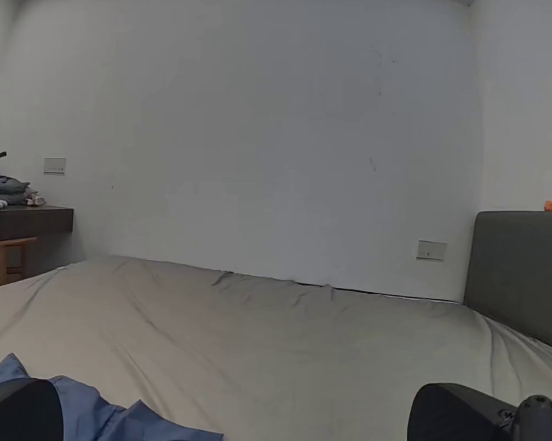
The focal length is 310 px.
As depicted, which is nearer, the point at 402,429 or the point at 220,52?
the point at 402,429

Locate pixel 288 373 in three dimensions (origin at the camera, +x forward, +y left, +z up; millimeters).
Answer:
(630, -33, -335)

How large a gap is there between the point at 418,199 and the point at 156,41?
66.30 inches

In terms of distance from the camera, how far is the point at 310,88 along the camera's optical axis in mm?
1528

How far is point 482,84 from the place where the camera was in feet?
4.98

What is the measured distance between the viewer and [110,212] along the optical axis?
1.54 m

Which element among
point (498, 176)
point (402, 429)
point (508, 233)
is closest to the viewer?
point (402, 429)

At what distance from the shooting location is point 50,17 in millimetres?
1494

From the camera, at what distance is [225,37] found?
4.973 feet

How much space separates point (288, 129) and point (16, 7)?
2365 mm

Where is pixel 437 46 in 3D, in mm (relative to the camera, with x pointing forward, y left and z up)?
(1524, -984, 1030)

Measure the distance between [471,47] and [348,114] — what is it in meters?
1.01

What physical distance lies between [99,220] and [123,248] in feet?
0.72

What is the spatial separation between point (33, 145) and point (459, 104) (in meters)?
2.57

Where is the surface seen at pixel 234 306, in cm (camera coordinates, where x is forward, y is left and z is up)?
(105.5, 14.4, -30.1)

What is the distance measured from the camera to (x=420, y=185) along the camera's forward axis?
154.1 centimetres

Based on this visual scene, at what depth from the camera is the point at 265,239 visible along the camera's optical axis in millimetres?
1546

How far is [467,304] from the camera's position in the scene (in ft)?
4.79

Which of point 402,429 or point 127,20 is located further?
point 127,20

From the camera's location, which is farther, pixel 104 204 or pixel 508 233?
pixel 104 204

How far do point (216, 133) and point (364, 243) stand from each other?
0.94 meters

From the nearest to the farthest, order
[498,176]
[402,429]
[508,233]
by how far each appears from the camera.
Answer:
1. [402,429]
2. [508,233]
3. [498,176]

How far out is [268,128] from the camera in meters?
1.53
